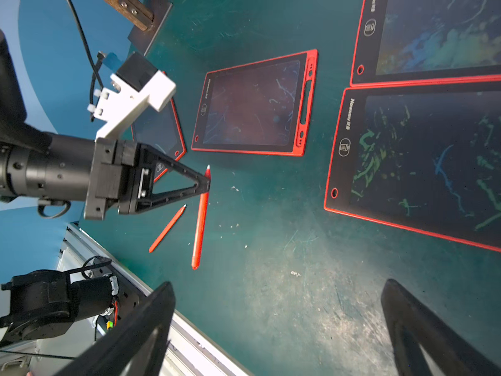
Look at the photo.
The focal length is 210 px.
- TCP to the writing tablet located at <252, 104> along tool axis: 29 centimeters.
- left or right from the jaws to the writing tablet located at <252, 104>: Left.
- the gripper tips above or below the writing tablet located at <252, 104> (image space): Below.
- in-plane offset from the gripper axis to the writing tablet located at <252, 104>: Left 4 centimeters, up 3 centimeters.
